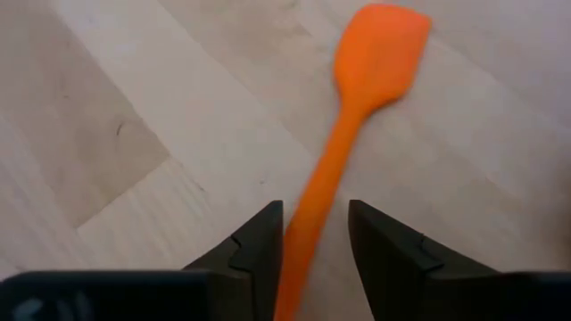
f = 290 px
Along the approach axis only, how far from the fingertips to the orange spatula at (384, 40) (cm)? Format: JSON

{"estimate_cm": 5.4}

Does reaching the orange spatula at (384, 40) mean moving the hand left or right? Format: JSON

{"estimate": "right"}

